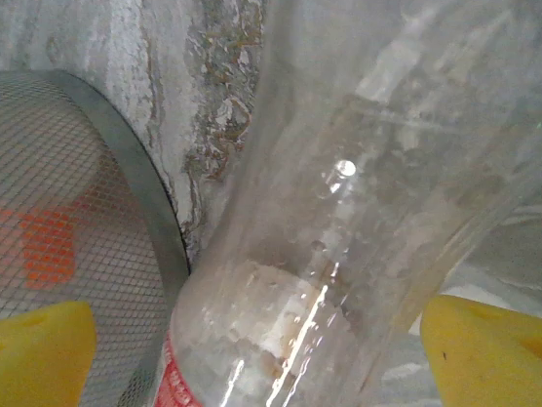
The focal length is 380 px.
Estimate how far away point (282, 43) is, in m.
0.126
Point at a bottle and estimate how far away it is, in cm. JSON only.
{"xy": [406, 124], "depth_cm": 10.8}
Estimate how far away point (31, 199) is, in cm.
14.2
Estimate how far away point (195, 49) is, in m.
0.150
